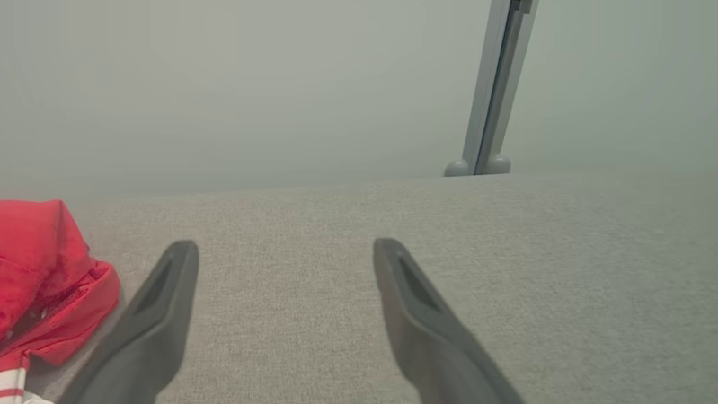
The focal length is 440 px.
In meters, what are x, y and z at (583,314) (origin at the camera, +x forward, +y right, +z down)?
(0.298, 0.141, 0.072)

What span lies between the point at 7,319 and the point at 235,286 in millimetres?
140

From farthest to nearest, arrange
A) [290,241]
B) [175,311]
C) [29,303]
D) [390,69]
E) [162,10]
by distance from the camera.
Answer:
[390,69]
[162,10]
[290,241]
[29,303]
[175,311]

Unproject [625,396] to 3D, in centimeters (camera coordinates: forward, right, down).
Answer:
(24.7, 14.1, 10.3)

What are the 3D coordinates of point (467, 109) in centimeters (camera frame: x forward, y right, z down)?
(74.6, 17.1, -14.8)

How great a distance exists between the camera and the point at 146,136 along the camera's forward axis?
65.1 cm

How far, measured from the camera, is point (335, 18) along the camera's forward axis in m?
0.629

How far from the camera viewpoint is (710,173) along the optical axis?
50.5cm

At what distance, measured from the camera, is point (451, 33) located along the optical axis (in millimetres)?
676

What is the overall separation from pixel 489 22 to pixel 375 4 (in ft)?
0.569

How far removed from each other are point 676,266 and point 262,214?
322 mm

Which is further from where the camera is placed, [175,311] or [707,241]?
[707,241]

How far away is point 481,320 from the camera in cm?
28.8

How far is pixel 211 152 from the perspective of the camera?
687 mm

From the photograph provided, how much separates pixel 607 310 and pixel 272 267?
22.5 cm

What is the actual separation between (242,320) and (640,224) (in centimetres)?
33.3

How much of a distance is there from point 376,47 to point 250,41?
18.3 cm

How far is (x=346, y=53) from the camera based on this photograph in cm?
65.6

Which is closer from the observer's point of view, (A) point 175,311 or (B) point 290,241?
(A) point 175,311

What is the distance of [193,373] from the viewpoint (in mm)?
241

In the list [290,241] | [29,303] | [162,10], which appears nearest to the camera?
[29,303]

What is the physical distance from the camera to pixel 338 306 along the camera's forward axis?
293 millimetres

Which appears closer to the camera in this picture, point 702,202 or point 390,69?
point 702,202
